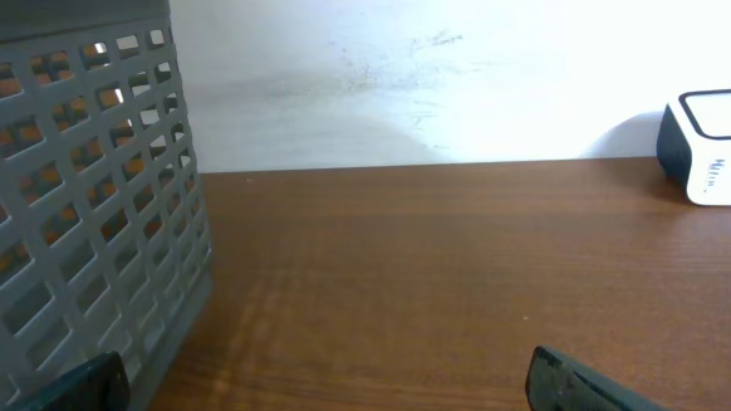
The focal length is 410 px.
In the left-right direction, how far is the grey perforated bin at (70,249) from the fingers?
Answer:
13.2cm to the left
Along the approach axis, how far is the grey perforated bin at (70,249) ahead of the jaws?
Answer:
10.9cm
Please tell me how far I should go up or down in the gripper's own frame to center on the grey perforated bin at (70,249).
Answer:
2.9cm down
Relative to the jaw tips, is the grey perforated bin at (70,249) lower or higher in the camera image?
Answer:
higher
